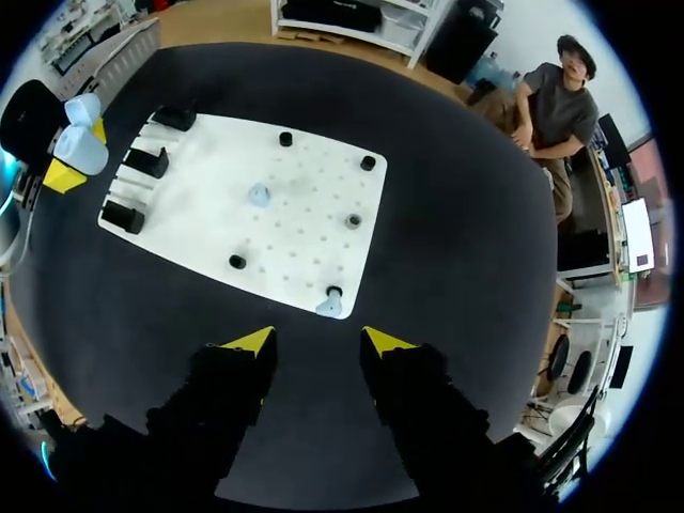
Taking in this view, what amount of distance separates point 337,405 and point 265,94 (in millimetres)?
338

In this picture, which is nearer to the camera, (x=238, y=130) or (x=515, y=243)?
(x=238, y=130)

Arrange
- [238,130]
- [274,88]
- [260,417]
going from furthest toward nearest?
1. [274,88]
2. [238,130]
3. [260,417]

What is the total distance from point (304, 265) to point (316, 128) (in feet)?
0.466

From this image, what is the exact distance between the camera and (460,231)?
0.700 feet

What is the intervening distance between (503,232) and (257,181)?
0.955 feet

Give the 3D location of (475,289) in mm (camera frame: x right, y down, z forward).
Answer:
(159, 42, 205)

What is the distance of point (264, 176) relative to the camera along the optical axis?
192 mm

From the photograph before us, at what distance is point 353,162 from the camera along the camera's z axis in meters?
0.206

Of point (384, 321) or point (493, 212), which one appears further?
point (493, 212)

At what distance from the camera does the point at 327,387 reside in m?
0.173

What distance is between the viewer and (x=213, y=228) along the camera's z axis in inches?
7.04

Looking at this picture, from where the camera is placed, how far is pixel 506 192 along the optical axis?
0.235 meters

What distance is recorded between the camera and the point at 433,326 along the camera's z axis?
0.193 meters

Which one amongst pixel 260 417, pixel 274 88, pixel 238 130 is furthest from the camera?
pixel 274 88

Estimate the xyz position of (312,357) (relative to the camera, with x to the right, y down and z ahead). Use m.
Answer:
(-0.013, 0.091, 0.176)

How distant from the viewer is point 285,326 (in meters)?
0.178

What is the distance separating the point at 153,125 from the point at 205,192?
145mm

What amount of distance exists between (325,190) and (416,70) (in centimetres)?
188.3

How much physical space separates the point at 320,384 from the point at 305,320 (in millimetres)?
61

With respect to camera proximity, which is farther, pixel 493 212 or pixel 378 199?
pixel 493 212

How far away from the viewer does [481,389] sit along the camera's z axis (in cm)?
18.6

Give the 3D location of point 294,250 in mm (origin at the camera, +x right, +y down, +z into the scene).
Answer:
(-27, 1, 185)
